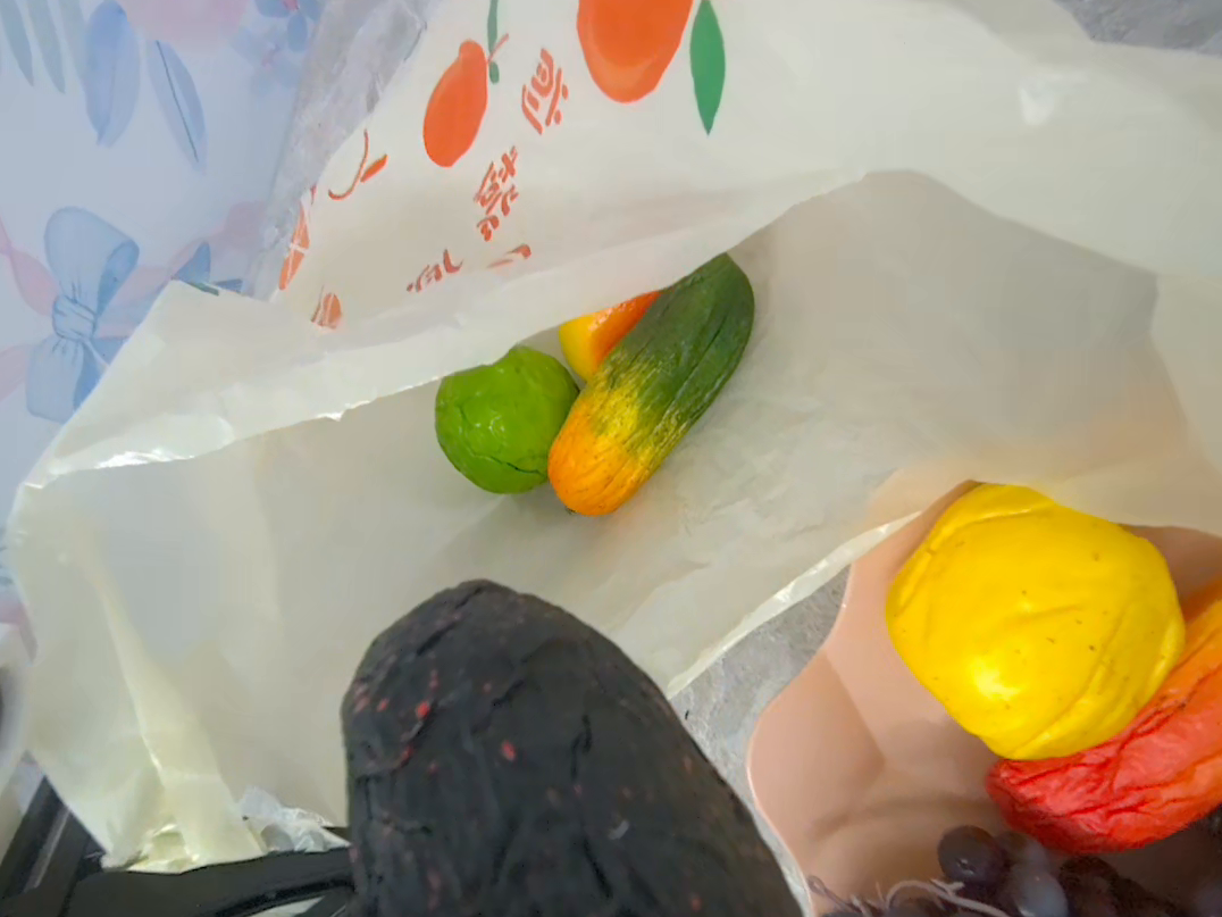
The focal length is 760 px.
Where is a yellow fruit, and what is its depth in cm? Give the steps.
Pixel: (1036, 623)
Endpoints: (957, 723), (1109, 523)
Size in pixels = √((1109 − 957)² + (723 − 523)²) = 251 px
Actual size ≈ 6.4 cm
Depth = focal length × actual size ÷ size in pixels = 760 × 6.4 ÷ 251 = 19.4 cm
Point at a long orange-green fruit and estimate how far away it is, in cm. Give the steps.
Pixel: (666, 372)
Endpoints: (560, 497), (746, 277)
Size in pixels = √((746 − 560)² + (497 − 277)²) = 288 px
Actual size ≈ 12.7 cm
Depth = focal length × actual size ÷ size in pixels = 760 × 12.7 ÷ 288 = 33.5 cm
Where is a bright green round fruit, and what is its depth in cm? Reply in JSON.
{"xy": [499, 405], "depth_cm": 36.7}
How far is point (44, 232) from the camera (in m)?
0.53
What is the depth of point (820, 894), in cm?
25.8
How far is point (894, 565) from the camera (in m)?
0.26
